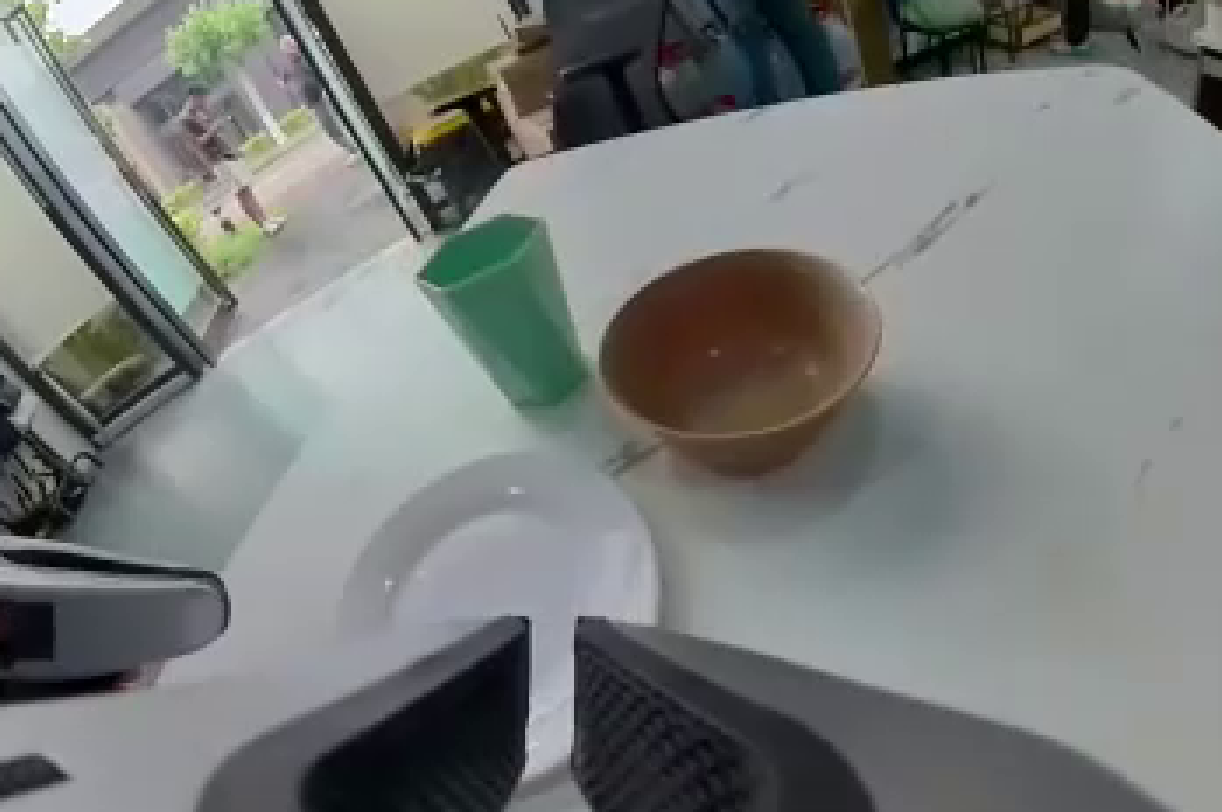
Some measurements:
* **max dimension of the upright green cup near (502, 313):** 10.6cm.
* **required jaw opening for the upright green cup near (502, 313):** 5.6cm.
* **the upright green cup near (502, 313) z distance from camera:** 25.0cm.
